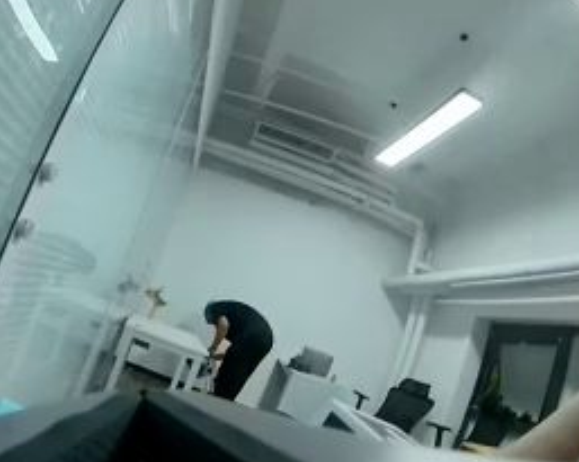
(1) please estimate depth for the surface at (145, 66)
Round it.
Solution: 77cm
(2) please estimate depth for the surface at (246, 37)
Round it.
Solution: 283cm
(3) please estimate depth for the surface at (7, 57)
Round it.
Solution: 26cm
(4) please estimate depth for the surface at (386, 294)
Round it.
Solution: 445cm
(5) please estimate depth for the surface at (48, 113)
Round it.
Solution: 39cm
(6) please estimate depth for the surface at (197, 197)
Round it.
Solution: 389cm
